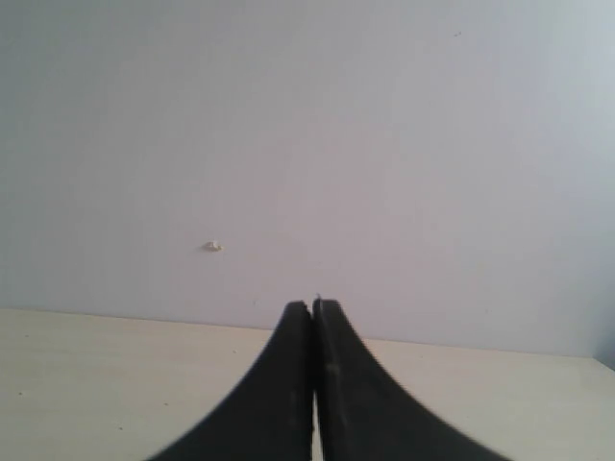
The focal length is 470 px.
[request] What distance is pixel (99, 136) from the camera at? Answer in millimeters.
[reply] About 597 millimeters.
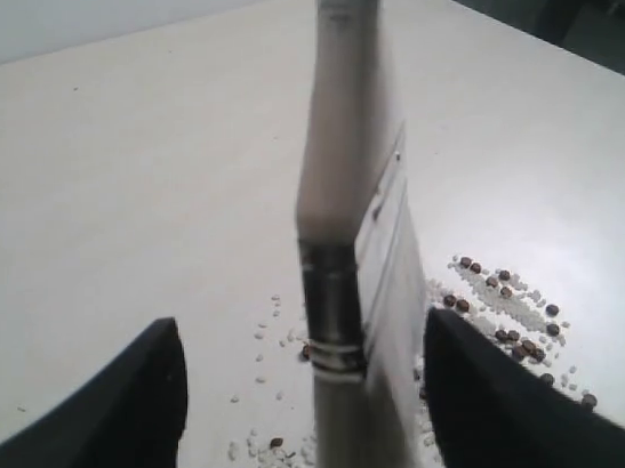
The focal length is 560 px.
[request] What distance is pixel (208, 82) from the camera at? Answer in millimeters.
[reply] About 496 millimeters.
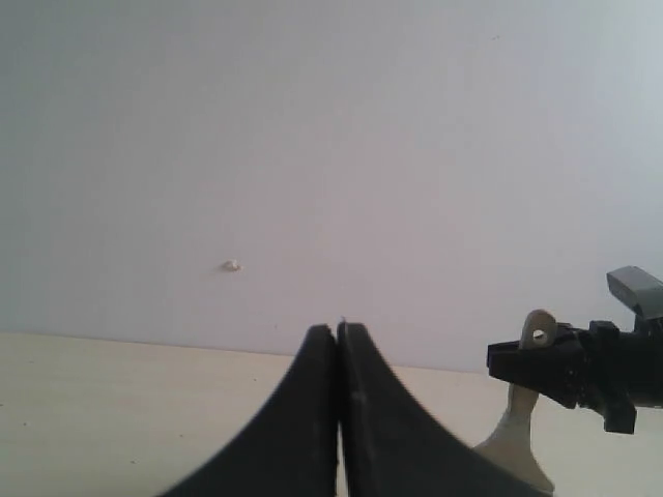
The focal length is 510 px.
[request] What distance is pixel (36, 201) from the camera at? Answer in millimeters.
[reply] About 594 millimeters.
